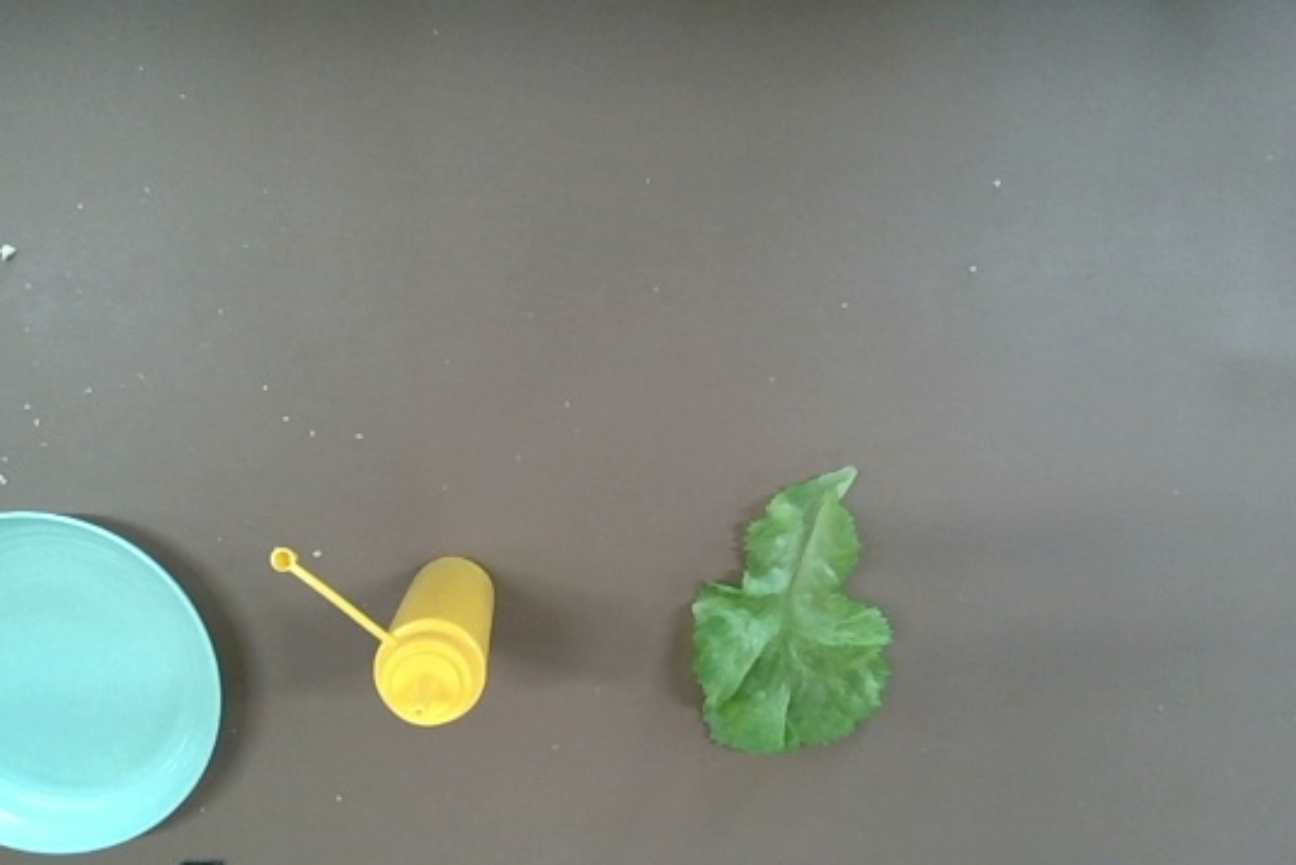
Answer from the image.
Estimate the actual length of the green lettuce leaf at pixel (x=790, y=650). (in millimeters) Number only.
138
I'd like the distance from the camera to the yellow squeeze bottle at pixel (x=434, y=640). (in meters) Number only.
0.388
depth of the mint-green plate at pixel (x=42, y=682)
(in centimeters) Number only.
53.6
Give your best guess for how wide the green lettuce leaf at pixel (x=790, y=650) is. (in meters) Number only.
0.096
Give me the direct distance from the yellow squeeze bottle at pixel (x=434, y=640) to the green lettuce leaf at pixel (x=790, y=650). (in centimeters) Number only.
23.2
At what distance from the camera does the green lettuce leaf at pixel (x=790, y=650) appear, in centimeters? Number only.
53.3
